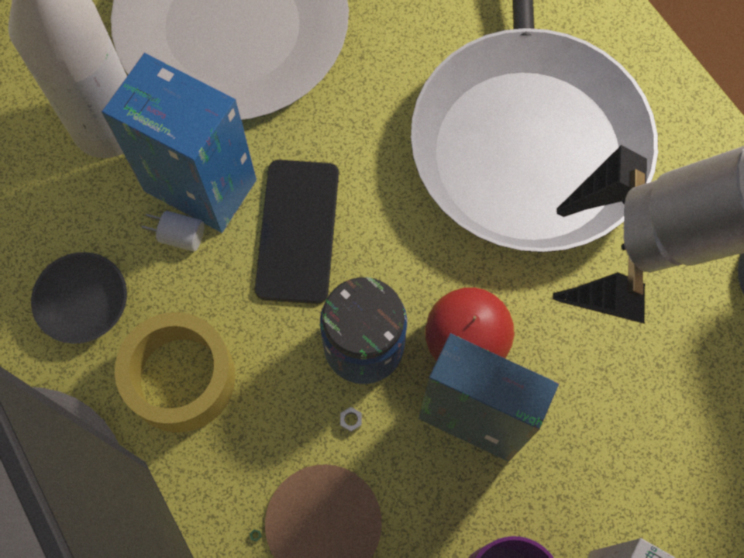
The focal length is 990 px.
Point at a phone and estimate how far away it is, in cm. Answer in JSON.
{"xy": [297, 232], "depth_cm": 97.5}
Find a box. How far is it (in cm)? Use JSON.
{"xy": [485, 398], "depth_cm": 75.5}
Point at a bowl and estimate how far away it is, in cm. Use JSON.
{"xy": [78, 297], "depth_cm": 95.7}
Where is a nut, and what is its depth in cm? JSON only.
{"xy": [353, 412], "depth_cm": 91.7}
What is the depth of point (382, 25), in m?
1.059
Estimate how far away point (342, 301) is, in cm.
85.3
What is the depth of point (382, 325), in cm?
84.6
